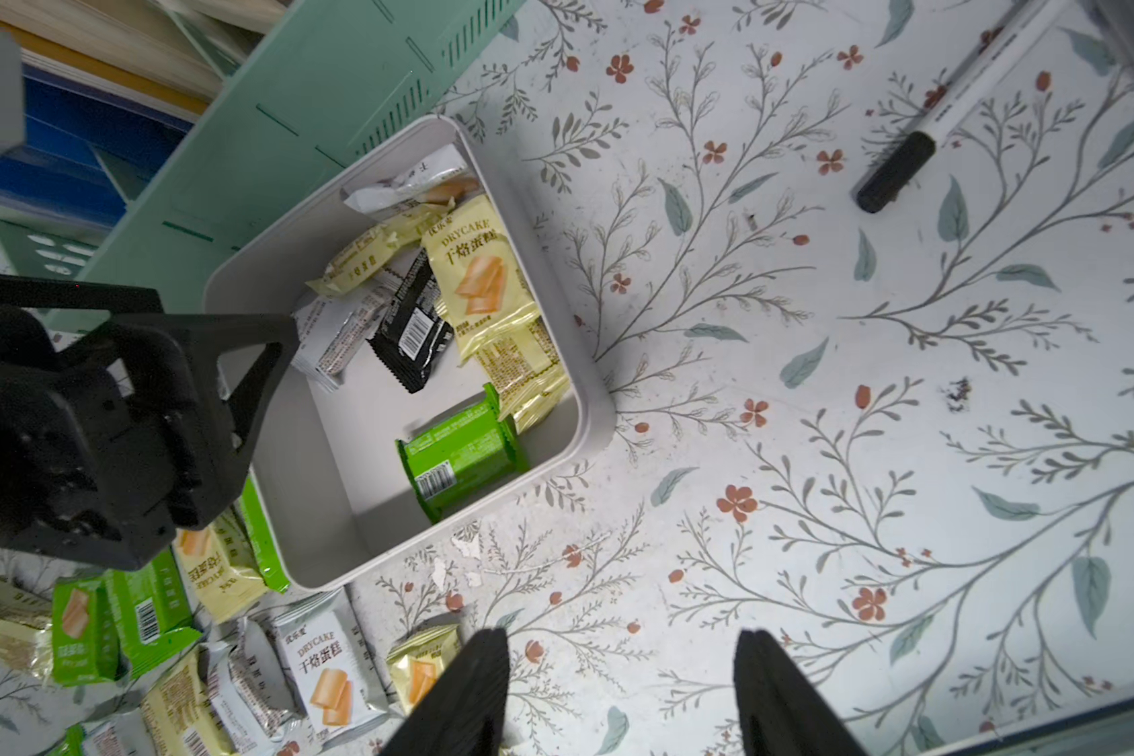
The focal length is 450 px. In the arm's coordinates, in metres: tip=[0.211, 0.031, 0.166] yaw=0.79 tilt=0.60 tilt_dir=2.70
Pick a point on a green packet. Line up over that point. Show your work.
Green packet: at (461, 454)
Where the gripper would land: (693, 523)
Error right in the image ≈ -0.133 m
Error up in the image ≈ 0.035 m
Image right, in the arm's axes = (cos(yaw), sin(yaw)) = (cos(0.79), sin(0.79)) = (0.704, 0.710)
Image up, in the arm's axes = (-sin(yaw), cos(yaw)) = (-0.710, 0.704)
Move = error right × image right + error up × image up = -0.133 × (0.704, 0.710) + 0.035 × (-0.710, 0.704) = (-0.118, -0.070) m
Goal = tip + move = (0.211, 0.031) + (-0.118, -0.070) = (0.093, -0.039) m
Distance to move = √((-0.118)² + (-0.070)²) = 0.137 m
Lined up already (within 0.02 m)? 0.137 ≥ 0.02, so no
